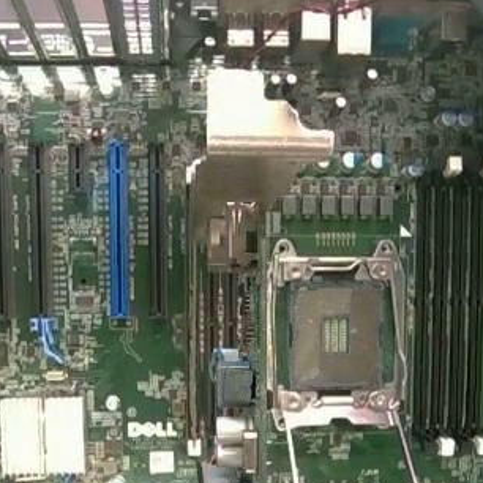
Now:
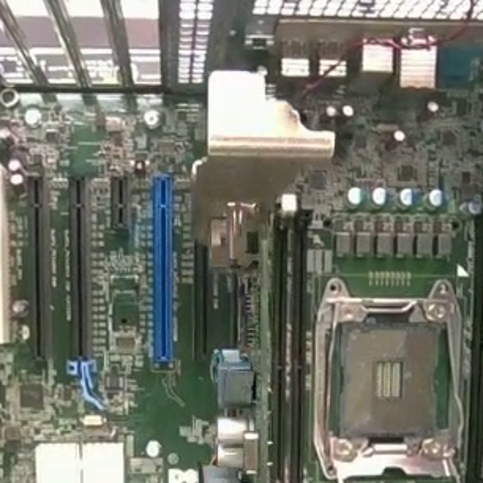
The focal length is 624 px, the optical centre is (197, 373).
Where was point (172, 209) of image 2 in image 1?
[127, 174]
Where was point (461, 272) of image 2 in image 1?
[404, 232]
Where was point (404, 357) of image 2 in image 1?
[350, 314]
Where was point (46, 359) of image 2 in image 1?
[9, 317]
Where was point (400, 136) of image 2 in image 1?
[341, 103]
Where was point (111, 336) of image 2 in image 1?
[71, 296]
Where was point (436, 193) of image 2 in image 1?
[377, 156]
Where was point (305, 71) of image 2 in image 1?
[250, 42]
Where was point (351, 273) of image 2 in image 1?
[298, 234]
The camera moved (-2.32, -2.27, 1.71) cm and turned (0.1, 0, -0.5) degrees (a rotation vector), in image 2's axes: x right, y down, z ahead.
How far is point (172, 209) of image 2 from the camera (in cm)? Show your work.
Match in image 1: (127, 174)
Lens distortion: small
Without the rotation = (127, 174) rotated by (-0.1, 0, 0.5) degrees = (129, 175)
Disparity in x = 129 - 172 = -43 px
Pixels from centre = 129 - 197 = -68 px
Depth = (focal length * move right - pixels from centre * move ahead) / disparity = (624 * (-2.32) - (-68) * 1.71) / (-43) = (-1447.68 - (-116.28)) / (-43) = -1331.4 / (-43) = 31.0 cm
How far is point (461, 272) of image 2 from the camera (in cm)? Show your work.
Match in image 1: (404, 232)
Lens distortion: small
Without the rotation = (404, 232) rotated by (-0.1, 0, 0.5) degrees = (405, 235)
Disparity in x = 405 - 461 = -56 px
Pixels from centre = 405 - 197 = 208 px
Depth = (focal length * move right - pixels from centre * move ahead) / disparity = (624 * (-2.32) - 208 * 1.71) / (-56) = (-1447.68 - 355.68) / (-56) = -1803.36 / (-56) = 32.2 cm
